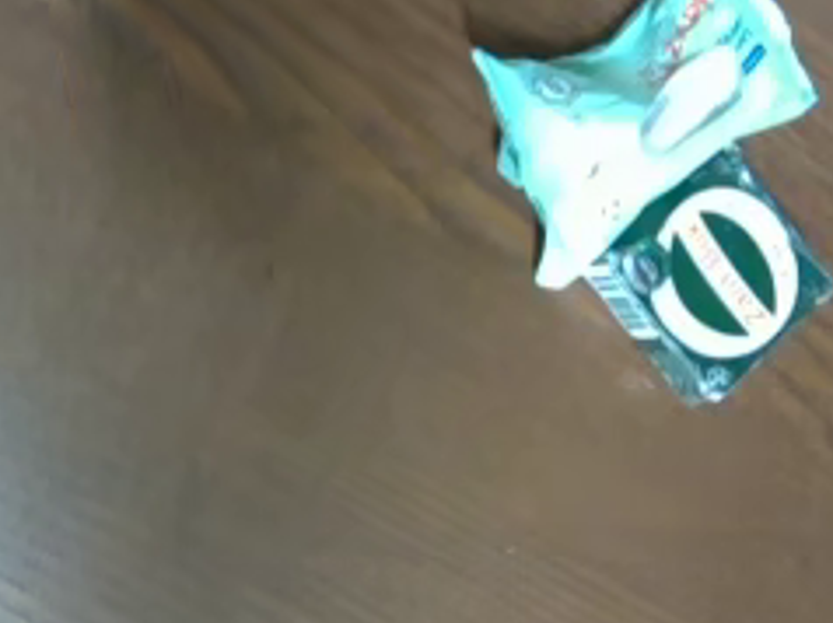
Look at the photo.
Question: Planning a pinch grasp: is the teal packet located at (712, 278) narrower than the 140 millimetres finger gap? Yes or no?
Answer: yes

